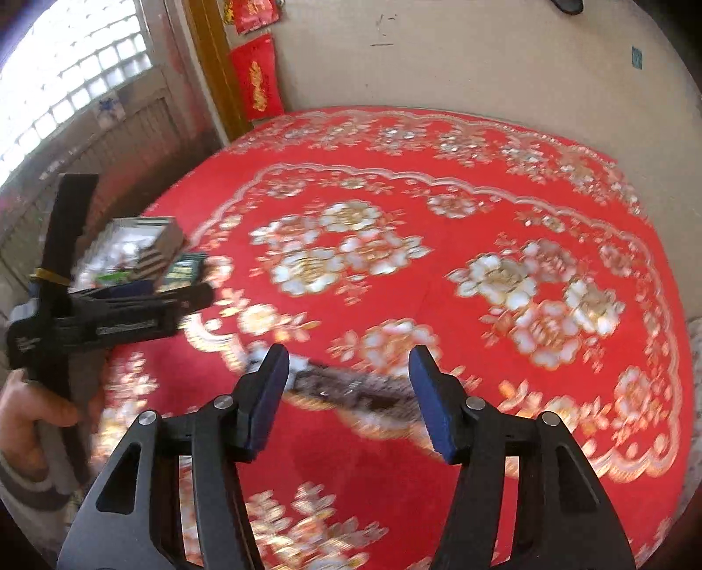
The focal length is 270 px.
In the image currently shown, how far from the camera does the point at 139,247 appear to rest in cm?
25.6

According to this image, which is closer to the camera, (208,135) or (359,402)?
(359,402)

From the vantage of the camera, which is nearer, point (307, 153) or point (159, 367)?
point (159, 367)

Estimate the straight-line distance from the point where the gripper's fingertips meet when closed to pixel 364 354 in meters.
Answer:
0.046

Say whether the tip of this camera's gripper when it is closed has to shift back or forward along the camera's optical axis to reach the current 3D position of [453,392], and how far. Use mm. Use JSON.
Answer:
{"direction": "back", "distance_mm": 46}

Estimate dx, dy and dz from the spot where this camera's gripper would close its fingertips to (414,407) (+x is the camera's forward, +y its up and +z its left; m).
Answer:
(0.015, -0.034, -0.038)

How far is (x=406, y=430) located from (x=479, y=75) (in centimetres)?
59.5

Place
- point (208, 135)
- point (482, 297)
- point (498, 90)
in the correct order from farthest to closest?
point (208, 135)
point (498, 90)
point (482, 297)

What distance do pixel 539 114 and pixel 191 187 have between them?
2.259 feet

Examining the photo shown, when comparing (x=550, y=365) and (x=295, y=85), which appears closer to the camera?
(x=550, y=365)

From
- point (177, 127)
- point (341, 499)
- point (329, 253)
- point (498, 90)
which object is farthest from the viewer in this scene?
point (177, 127)

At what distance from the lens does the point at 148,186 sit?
538 mm

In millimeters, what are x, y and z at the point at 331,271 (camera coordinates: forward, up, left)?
(223, 13, 14)

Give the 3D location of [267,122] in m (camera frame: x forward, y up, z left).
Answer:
(0.574, 0.418, 0.202)

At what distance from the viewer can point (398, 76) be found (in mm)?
443

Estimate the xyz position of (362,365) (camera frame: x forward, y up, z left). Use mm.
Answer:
(169, -51, -10)

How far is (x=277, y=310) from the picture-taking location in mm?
207

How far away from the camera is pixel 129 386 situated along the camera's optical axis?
0.582ft

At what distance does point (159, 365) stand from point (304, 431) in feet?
0.484

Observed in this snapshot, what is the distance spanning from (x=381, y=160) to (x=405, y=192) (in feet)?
0.287

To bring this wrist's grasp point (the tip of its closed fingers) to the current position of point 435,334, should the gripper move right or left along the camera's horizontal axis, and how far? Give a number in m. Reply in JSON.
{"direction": "right", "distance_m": 0.058}

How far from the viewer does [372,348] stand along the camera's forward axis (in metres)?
0.176

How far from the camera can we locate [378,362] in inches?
6.64

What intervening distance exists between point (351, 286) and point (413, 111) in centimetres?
46.6

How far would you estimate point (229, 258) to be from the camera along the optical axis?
255 mm

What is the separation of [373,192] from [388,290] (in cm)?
13.6

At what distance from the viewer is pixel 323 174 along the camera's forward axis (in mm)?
330
